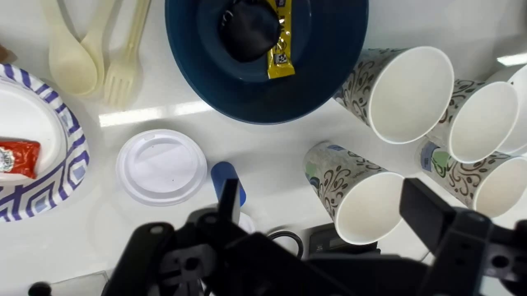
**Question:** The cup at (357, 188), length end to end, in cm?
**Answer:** Approx. 11.5 centimeters.

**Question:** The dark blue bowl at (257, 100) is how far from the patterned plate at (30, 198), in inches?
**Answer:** Approx. 9.3 inches.

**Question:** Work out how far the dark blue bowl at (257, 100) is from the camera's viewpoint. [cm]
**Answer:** Approx. 31.0 centimeters.

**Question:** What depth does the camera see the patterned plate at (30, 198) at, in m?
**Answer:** Approx. 0.286 meters.

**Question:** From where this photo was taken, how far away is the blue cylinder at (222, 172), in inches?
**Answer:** Approx. 13.2 inches.

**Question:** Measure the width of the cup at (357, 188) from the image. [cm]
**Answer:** Approx. 7.8 centimeters.

